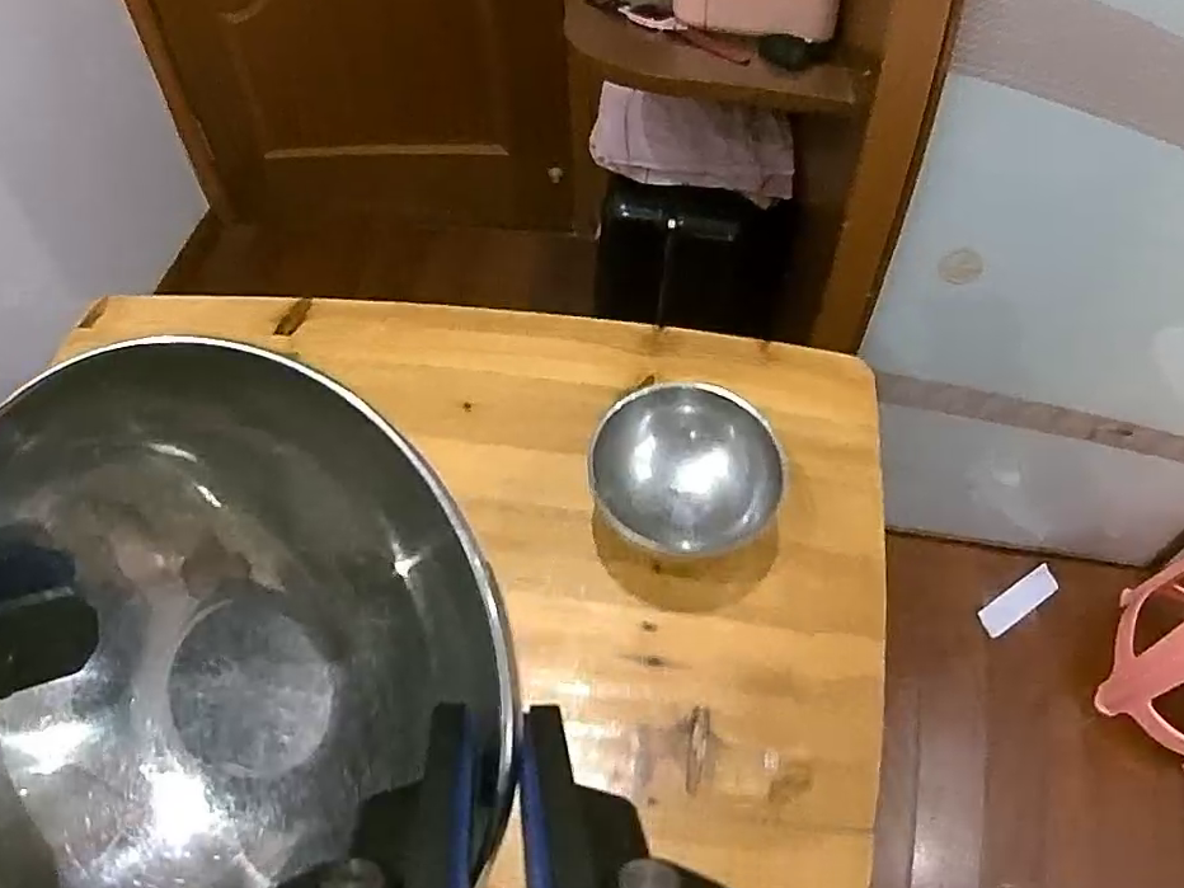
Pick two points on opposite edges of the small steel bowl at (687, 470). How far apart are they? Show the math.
True size ≈ 10.7 cm
Opposite edges: (587, 471), (785, 471)
Size in pixels = 785 - 587 = 198 px
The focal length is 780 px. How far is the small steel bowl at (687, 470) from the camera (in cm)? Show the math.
Depth = focal length * true size / size in pixels = 780 * 10.7 / 198 = 42.2 cm
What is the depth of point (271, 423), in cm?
12.8
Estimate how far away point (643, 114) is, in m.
0.935
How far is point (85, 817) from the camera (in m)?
0.133
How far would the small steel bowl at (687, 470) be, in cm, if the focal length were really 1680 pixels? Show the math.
Depth = focal length * true size / size in pixels = 1680 * 10.7 / 198 = 90.8 cm
